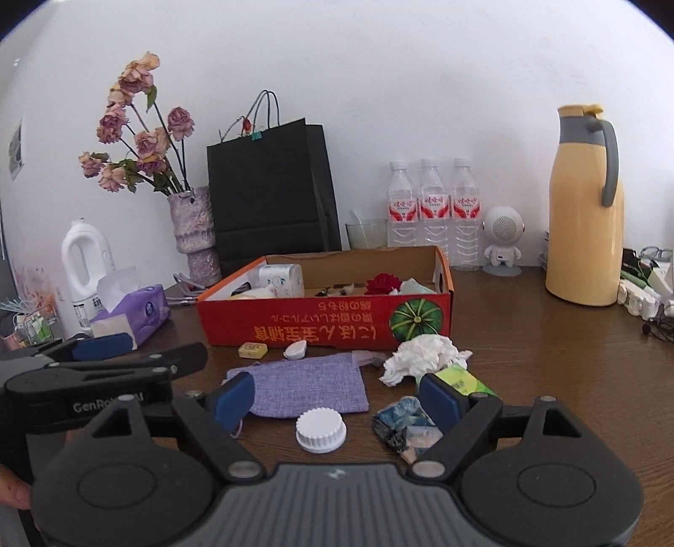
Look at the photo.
So how far away from us is point (x=431, y=305) in this picture in centimetres?
31.6

Find the distance between point (x=380, y=368) and the camera. [centimetres]
32.0

In this picture, how far from the camera is point (x=116, y=145) in centimetres?
72.0

Which one is deeper in the image, point (x=468, y=322) or point (x=391, y=209)?
point (x=391, y=209)

Can you tell how far point (x=584, y=405) is from the camera in centimetres?
20.7

Taking depth into account, what's the distance between point (x=380, y=368) and point (x=116, y=145) in centimetres?
103.0

